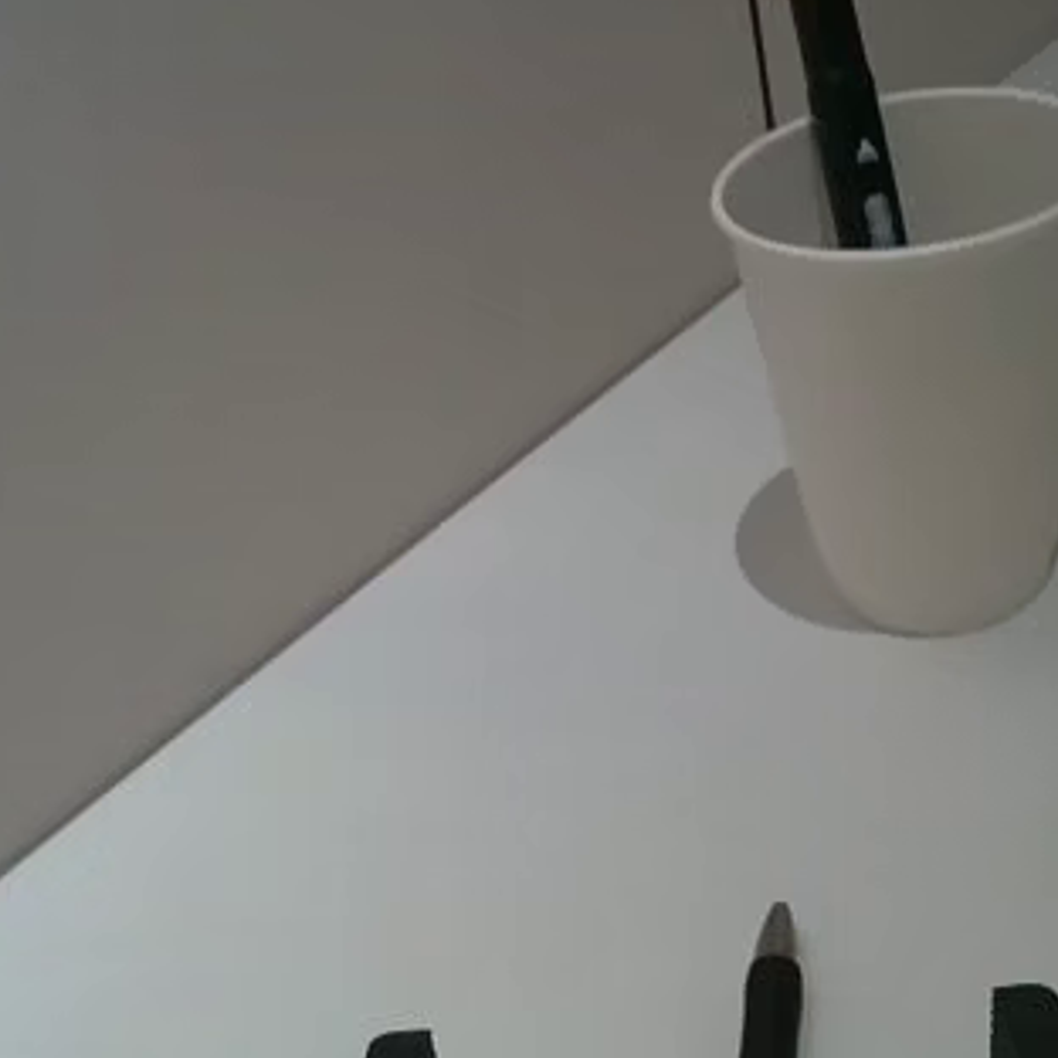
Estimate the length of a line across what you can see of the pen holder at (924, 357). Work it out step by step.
True size ≈ 12.7 cm
Edges: (889, 97), (1038, 587)
Size in pixels = √((1038 − 889)² + (587 − 97)²) = 512 px
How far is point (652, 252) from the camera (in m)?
0.48
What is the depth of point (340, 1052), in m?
0.28
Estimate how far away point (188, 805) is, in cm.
33.8
